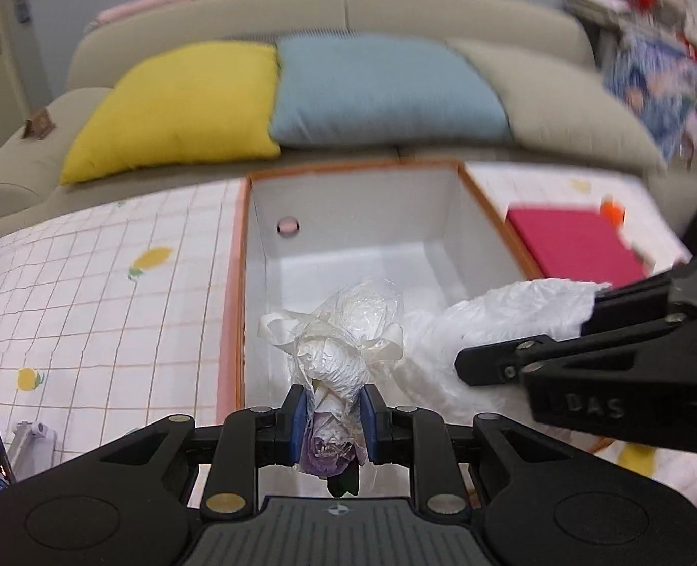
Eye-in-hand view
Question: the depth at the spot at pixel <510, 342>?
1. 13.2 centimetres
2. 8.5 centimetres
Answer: 1

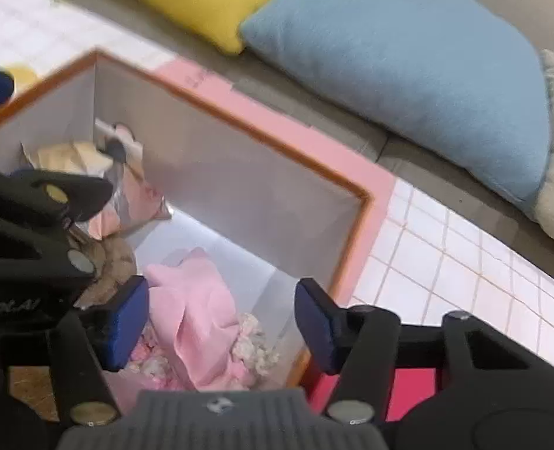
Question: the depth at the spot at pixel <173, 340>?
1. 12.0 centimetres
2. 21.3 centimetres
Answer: 2

